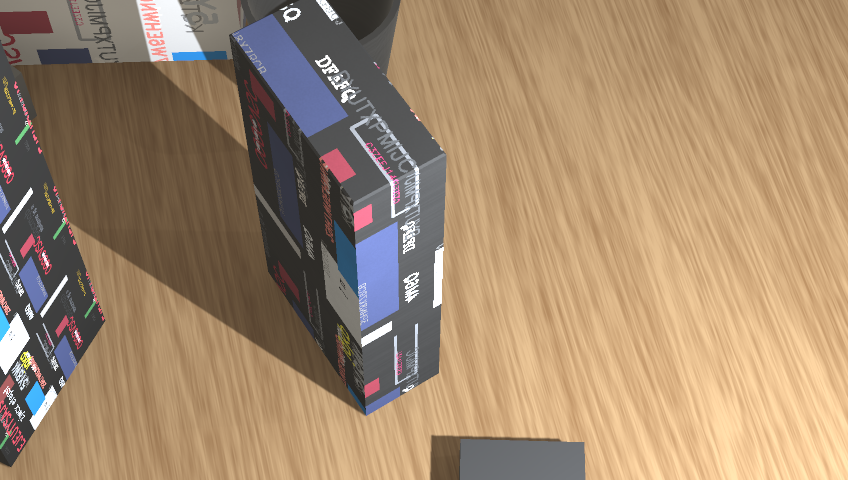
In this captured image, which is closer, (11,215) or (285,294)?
(11,215)

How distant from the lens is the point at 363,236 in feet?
1.85

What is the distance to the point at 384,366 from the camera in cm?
66.6

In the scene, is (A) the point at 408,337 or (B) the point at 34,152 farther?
(A) the point at 408,337

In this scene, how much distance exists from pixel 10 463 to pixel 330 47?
245 millimetres

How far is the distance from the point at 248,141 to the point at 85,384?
149 millimetres

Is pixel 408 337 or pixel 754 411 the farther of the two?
pixel 754 411

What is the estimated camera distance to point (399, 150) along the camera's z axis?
21.69 inches

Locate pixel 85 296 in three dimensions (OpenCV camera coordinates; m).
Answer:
(-0.146, 0.024, 0.688)

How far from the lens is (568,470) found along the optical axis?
0.67 metres

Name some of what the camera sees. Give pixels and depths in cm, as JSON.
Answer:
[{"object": "box", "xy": [345, 198], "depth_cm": 54.5}]

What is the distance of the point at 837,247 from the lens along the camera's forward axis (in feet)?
2.44

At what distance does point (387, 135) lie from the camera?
55.4 centimetres

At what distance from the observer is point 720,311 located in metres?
0.73

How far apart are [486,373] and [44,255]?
202 mm

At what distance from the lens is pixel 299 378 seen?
70.8 cm

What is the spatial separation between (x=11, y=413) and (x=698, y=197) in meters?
0.33

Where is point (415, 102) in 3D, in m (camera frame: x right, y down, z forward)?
(-0.004, -0.067, 0.781)
